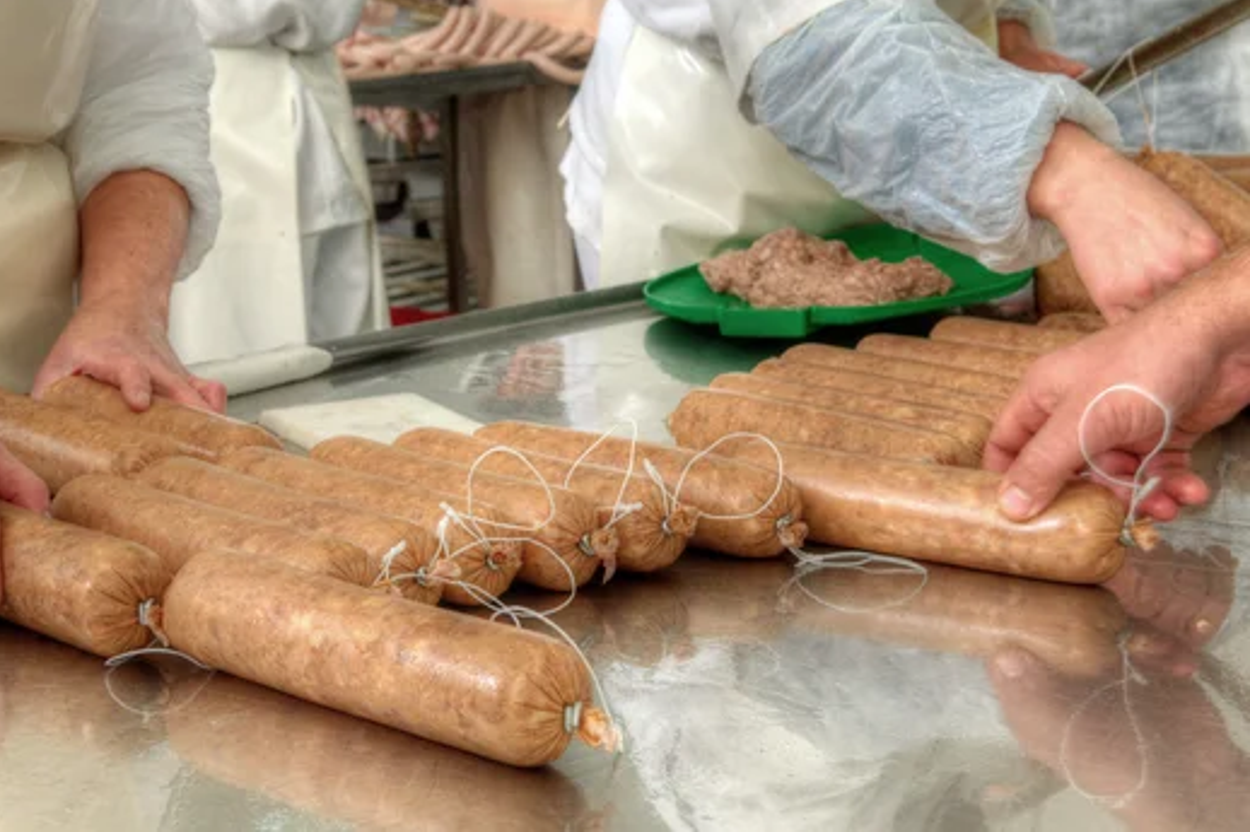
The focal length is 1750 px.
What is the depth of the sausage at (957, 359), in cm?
244.5
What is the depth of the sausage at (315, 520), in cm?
178.1
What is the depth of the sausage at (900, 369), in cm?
237.3
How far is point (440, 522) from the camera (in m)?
1.851
